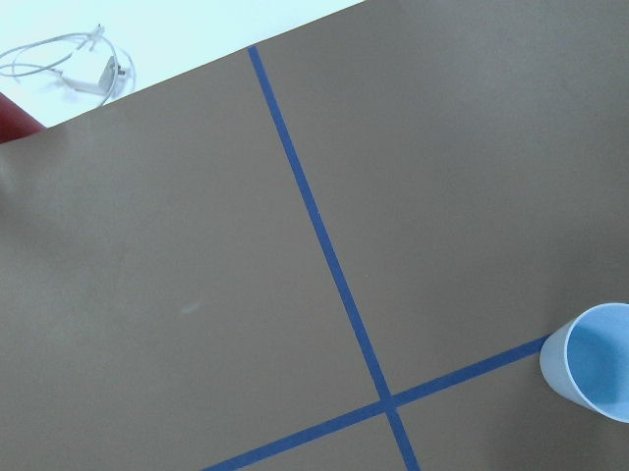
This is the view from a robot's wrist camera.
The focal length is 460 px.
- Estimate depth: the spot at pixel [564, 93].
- 44.5cm
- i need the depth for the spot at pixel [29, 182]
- 49.2cm
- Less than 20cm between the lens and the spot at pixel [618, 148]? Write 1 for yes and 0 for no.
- 0
